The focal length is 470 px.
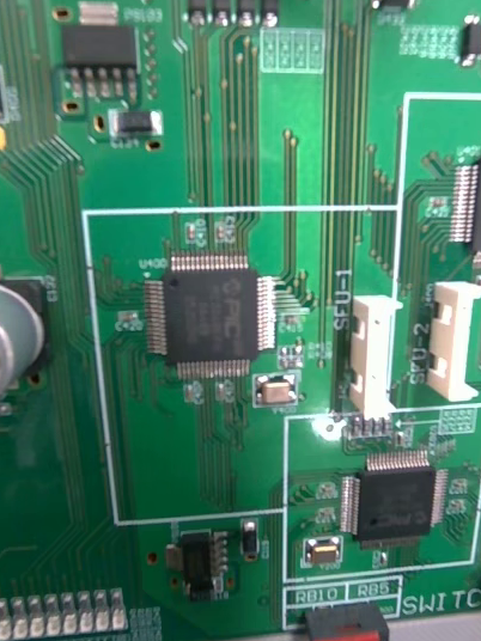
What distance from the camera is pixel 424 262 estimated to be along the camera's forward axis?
52 mm

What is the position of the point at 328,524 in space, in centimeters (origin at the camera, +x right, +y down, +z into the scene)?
(1.1, 2.6, 5.9)

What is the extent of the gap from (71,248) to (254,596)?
0.049 metres

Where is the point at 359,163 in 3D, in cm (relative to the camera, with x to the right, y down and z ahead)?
(1.2, -1.6, 4.9)

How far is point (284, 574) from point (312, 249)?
0.042 meters

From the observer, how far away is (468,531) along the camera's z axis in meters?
0.061

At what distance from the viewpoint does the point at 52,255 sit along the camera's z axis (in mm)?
49

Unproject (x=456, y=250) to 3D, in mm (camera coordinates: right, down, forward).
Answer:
(24, -8, 52)

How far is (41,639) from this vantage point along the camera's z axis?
0.059 meters

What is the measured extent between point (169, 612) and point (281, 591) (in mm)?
15

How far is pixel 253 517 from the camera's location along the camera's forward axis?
5.8 cm

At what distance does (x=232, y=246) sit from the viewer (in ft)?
0.164

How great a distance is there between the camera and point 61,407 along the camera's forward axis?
52 mm

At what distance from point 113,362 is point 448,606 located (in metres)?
0.058

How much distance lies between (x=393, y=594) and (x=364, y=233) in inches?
1.94

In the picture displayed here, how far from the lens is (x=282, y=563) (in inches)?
2.35

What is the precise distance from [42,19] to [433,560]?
0.252 ft

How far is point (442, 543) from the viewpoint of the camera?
0.061 meters
